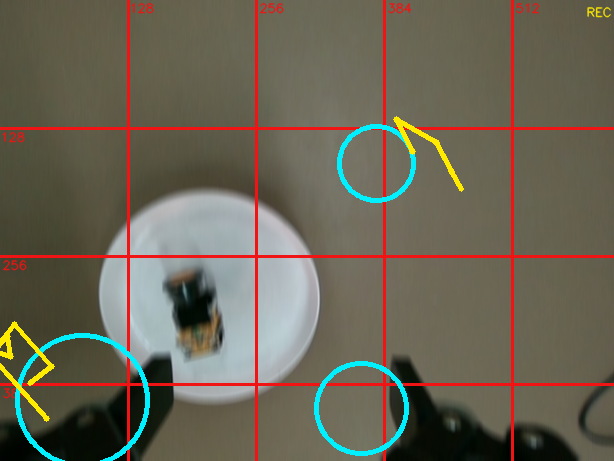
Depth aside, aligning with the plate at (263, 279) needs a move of 2.7 cm to the left and 0.0 cm up.
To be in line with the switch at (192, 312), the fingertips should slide 8.1 cm to the left.
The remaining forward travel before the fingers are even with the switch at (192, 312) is 13.0 cm.
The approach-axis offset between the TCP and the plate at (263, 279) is 16.1 cm.
